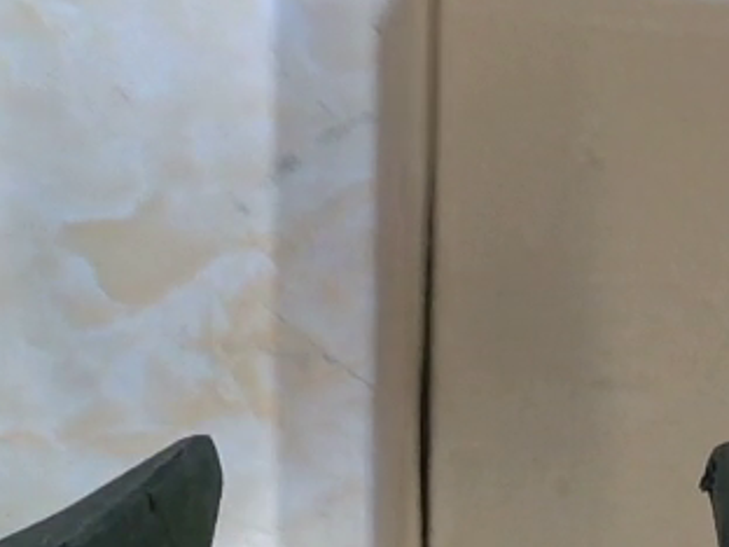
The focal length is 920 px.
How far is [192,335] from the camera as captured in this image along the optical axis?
270mm

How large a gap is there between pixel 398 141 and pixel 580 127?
0.051 m

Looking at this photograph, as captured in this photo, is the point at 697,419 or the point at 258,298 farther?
the point at 258,298

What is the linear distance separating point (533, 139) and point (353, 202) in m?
0.073

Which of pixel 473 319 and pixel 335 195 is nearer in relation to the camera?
pixel 473 319

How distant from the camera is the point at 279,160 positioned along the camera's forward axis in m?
0.272

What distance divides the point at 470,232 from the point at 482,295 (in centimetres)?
1.5

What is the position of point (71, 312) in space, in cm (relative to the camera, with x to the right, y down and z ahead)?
(-8.1, 1.1, 26.6)

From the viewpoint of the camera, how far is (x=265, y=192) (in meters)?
0.272

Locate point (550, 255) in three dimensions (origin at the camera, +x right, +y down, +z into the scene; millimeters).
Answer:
(45, -4, 219)

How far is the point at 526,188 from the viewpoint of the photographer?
21.7 centimetres

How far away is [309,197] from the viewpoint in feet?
0.898

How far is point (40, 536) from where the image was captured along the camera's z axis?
0.106 meters

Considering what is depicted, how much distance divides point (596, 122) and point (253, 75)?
10.3cm

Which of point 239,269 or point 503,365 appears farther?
point 239,269

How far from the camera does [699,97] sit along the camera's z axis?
0.223 m

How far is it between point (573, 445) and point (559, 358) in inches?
0.87

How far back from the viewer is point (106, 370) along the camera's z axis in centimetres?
26.7

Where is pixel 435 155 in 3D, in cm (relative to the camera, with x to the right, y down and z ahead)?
(1.7, -2.7, 21.5)

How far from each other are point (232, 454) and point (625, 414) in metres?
0.117

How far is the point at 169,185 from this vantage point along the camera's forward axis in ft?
0.882
